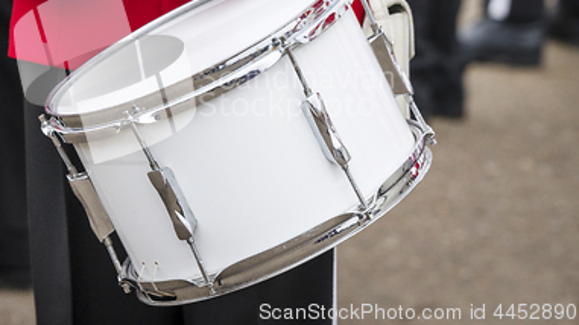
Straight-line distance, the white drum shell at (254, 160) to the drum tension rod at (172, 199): 0.10 meters.
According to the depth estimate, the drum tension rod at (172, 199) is 1.35 meters from the camera.
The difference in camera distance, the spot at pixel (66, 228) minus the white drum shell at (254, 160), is 0.22 meters.
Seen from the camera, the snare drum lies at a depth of 1.34 meters.
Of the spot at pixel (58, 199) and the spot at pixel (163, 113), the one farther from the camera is the spot at pixel (58, 199).
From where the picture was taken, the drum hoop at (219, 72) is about 1.31 meters away.
